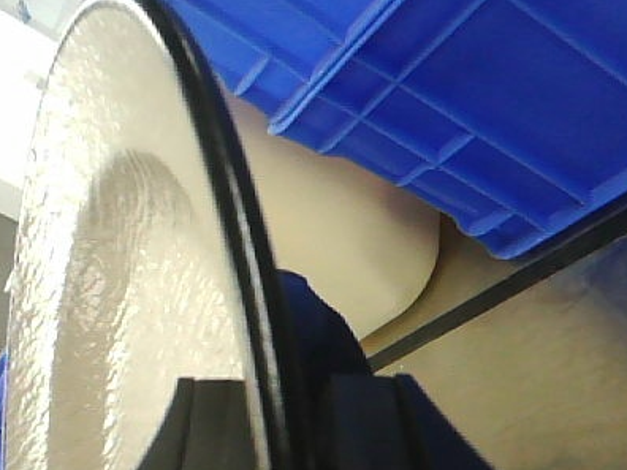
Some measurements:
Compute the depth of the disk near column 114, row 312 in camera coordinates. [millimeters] About 228mm from the camera.
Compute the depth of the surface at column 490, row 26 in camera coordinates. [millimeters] About 325mm from the camera.
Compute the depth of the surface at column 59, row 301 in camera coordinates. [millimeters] About 242mm from the camera.
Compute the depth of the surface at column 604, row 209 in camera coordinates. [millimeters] About 406mm from the camera.
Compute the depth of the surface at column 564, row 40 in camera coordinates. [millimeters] About 325mm from the camera.
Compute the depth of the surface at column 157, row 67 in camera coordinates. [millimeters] About 151mm from the camera.
